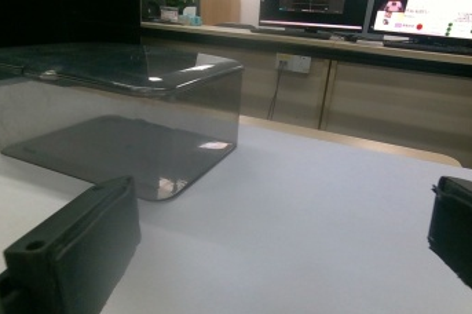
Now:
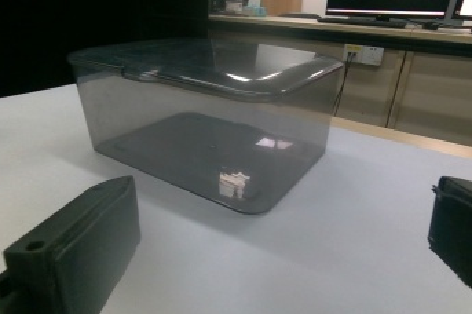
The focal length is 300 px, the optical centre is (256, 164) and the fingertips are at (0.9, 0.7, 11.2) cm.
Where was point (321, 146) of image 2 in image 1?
[231, 141]
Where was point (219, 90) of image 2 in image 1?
[115, 86]
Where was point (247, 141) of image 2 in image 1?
[150, 136]
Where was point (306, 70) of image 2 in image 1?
[205, 71]
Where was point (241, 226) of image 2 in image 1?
[148, 212]
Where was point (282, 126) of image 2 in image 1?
[180, 119]
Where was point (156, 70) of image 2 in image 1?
[56, 69]
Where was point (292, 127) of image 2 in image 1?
[193, 122]
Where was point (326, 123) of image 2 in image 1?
[235, 120]
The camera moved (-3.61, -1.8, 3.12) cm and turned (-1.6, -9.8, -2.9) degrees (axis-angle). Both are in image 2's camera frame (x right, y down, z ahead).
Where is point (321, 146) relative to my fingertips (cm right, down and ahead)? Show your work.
In image 1: (231, 141)
Lens distortion: small
With the camera's turn undone = (231, 141) rotated by (1.6, 9.8, 2.9) degrees = (284, 133)
Parallax in x = 284 - 321 = -37 px
Pixels from centre = 284 - 256 = 28 px
Depth = (focal length * move right - pixels from centre * move ahead) / parallax = (300 * (-3.61) - 28 * 3.12) / (-37) = (-1083 - 87.36) / (-37) = -1170.36 / (-37) = 31.6 cm
Right of the camera = (x - centre x) * depth / focal length = (321 - 256) * 31.6 / 300 = 6.8 cm
Down from the camera = (y - centre y) * depth / focal length = (146 - 164) * 31.6 / 300 = -1.9 cm
From the fingertips = (right, down, depth) - fingertips = (6.8, -1.9, 31.6) - (0.9, 0.7, 11.2) = (5.9, -2.6, 20.4) cm
Would the fingertips close on that exact spot? no
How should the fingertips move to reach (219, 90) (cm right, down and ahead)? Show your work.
In image 1: (115, 86)
Lens distortion: small
With the camera's turn undone = (115, 86) rotated by (1.6, 9.8, 2.9) degrees = (177, 77)
Parallax in x = 177 - 219 = -42 px
Pixels from centre = 177 - 256 = -79 px
Depth = (focal length * move right - pixels from centre * move ahead) / parallax = (300 * (-3.61) - (-79) * 3.12) / (-42) = (-1083 - (-246.48)) / (-42) = -836.52 / (-42) = 19.9 cm
Right of the camera = (x - centre x) * depth / focal length = (219 - 256) * 19.9 / 300 = -2.5 cm
Down from the camera = (y - centre y) * depth / focal length = (90 - 164) * 19.9 / 300 = -4.9 cm
From the fingertips = (right, down, depth) - fingertips = (-2.5, -4.9, 19.9) - (0.9, 0.7, 11.2) = (-3.4, -5.6, 8.7) cm
Would the fingertips close on that exact spot? no
